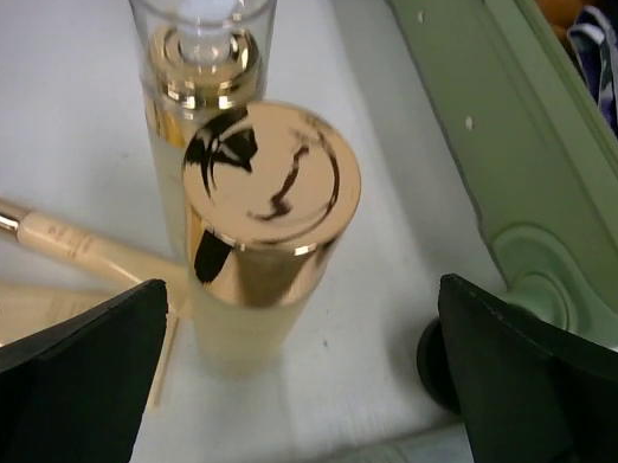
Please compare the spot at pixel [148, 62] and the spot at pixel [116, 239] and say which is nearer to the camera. the spot at pixel [148, 62]
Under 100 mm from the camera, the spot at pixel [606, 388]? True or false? true
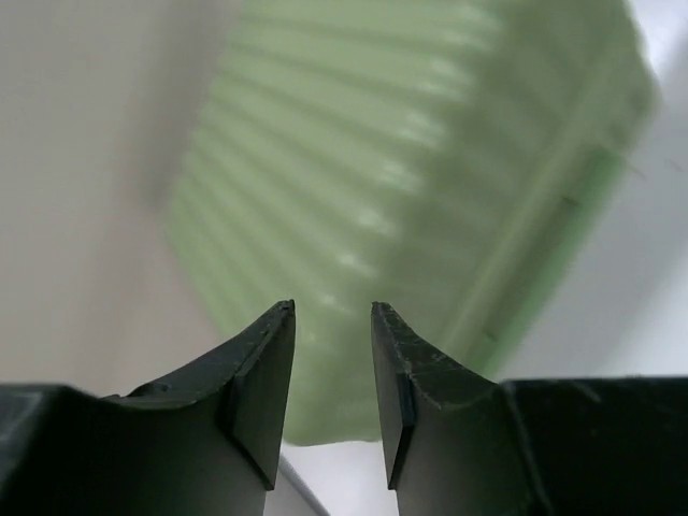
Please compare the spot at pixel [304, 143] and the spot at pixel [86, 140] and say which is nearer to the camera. the spot at pixel [304, 143]
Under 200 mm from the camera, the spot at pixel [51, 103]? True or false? false
